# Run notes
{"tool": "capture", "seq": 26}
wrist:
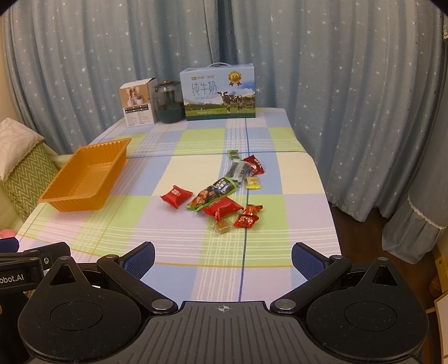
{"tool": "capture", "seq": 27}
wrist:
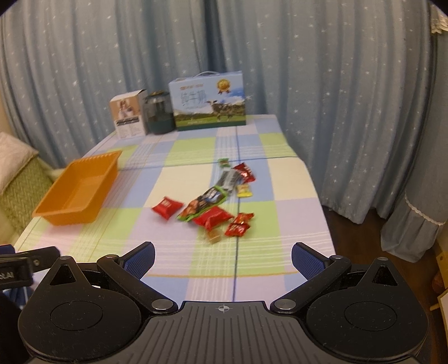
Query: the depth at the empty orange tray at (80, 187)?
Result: 54.9 cm
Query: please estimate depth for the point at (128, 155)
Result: 67.3 cm
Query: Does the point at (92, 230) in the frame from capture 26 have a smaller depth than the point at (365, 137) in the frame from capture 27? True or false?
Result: true
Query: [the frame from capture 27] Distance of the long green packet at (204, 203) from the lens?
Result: 42.0 cm
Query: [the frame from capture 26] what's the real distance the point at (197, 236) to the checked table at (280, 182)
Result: 22.6 cm
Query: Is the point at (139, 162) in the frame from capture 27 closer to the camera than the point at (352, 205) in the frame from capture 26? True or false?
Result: true
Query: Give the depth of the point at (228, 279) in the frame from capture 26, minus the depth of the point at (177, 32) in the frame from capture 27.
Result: -35.7 cm
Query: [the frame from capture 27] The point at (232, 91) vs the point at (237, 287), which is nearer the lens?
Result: the point at (237, 287)
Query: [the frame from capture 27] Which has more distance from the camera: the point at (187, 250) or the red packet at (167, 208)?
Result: the red packet at (167, 208)
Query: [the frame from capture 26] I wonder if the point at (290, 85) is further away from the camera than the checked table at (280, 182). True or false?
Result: true
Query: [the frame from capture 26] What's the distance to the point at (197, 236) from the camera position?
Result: 36.7 cm
